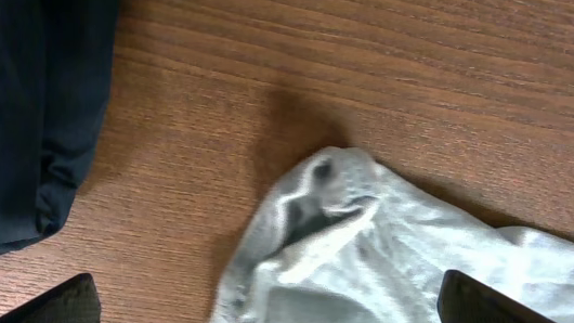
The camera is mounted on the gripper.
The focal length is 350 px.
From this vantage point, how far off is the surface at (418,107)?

It's 0.156 m away.

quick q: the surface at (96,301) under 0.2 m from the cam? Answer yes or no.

yes

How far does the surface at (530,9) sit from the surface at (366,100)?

Approximately 0.077 m.

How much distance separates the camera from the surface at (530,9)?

It's 0.151 m away.

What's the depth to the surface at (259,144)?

0.154 m.

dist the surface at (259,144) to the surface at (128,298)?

I get 0.097 m.

